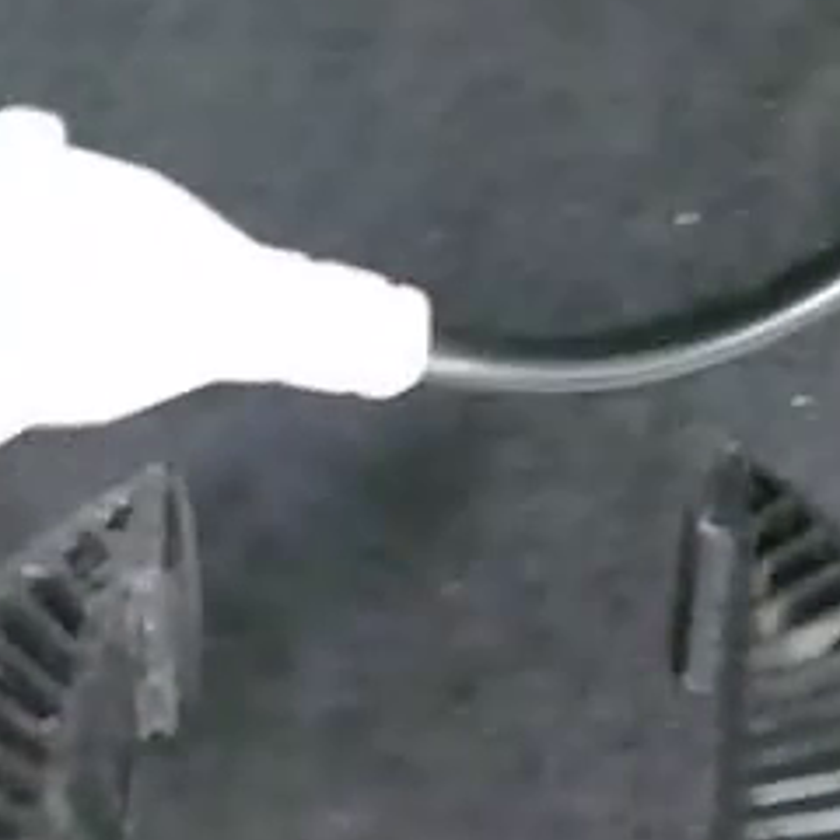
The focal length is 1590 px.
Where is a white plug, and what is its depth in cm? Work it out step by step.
Position in the image: (103, 292)
Edges: (66, 131), (101, 422)
Size in pixels = sqrt((101 - 66)**2 + (422 - 131)**2) = 293 px
Physical size ~ 2.5 cm
Distance = focal length * physical size / size in pixels = 1590 * 2.5 / 293 = 13.6 cm
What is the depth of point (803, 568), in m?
0.112
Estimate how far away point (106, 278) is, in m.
0.128
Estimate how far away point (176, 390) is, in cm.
13.4
